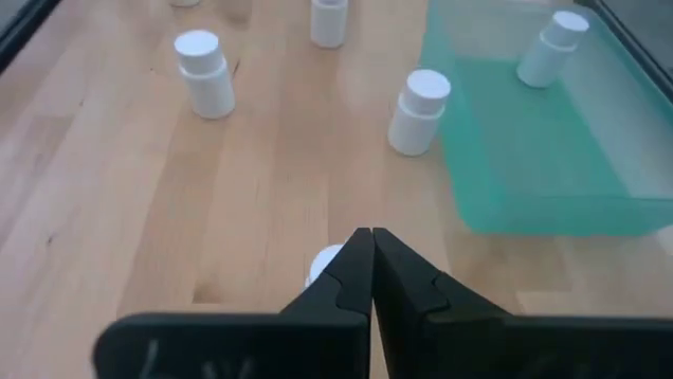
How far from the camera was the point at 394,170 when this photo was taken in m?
0.30

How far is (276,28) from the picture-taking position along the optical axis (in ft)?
1.33

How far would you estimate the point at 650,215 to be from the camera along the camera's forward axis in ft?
0.83

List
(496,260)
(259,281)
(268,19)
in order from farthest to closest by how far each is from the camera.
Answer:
(268,19)
(496,260)
(259,281)

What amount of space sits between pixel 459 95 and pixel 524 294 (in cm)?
16.4

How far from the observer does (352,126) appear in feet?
1.08

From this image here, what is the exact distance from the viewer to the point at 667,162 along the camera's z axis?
0.970 feet

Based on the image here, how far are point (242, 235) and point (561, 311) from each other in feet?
0.78

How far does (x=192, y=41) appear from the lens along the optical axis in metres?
0.27

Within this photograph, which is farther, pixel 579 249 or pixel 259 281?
pixel 579 249

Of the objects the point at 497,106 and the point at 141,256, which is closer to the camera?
the point at 141,256

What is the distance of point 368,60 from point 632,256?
305 millimetres

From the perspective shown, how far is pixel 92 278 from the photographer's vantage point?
228mm

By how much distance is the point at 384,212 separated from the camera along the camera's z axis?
278mm

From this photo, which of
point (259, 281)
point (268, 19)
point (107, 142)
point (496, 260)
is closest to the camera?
point (259, 281)

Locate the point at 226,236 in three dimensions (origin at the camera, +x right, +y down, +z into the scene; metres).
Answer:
(-0.081, 0.035, 0.254)

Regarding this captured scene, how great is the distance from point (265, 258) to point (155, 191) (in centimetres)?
10.7

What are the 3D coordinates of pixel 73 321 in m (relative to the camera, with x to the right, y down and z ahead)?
(-0.165, 0.083, 0.213)

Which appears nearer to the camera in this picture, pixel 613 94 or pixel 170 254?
pixel 170 254

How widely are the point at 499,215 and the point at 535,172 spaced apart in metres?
0.10

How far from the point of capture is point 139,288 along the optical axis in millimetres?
227

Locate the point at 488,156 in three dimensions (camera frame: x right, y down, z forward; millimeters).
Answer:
(110, -24, 249)

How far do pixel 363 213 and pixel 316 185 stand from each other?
4.5 cm
